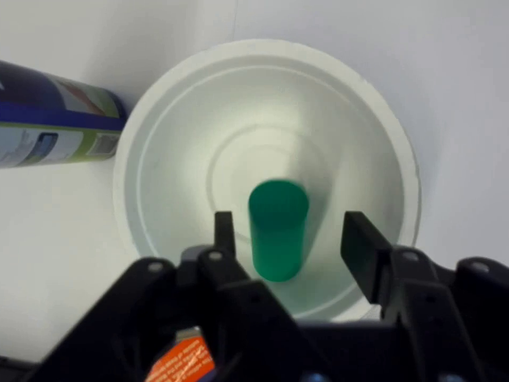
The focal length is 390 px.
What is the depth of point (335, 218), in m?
0.23
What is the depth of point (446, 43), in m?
0.22
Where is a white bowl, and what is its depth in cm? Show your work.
Pixel: (266, 49)
Edge pixels: (128, 119), (419, 224)
Span in pixels = √((419 − 128)² + (224 − 119)²) = 309 px
Real span ≈ 15.6 cm
Depth = focal length × real span ÷ span in pixels = 390 × 15.6 ÷ 309 = 19.7 cm
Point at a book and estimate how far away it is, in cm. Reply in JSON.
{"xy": [184, 362], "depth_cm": 23.2}
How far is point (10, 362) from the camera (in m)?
0.31
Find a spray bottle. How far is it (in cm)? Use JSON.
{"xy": [33, 119], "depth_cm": 16.3}
